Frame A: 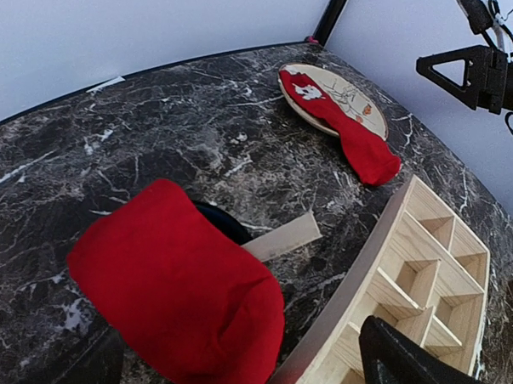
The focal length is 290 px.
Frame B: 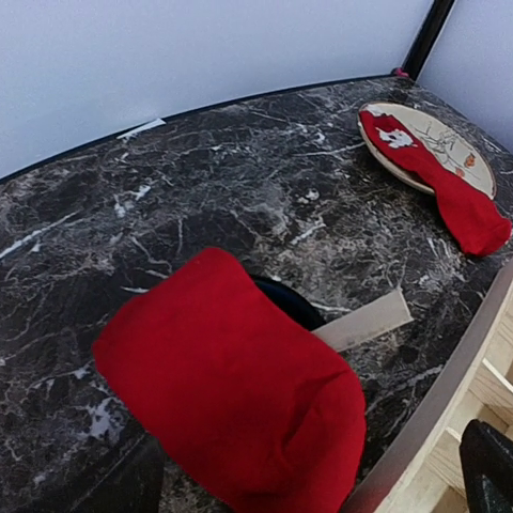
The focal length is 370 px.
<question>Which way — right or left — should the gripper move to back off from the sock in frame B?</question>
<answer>left</answer>
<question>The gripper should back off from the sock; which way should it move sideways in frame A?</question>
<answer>left</answer>
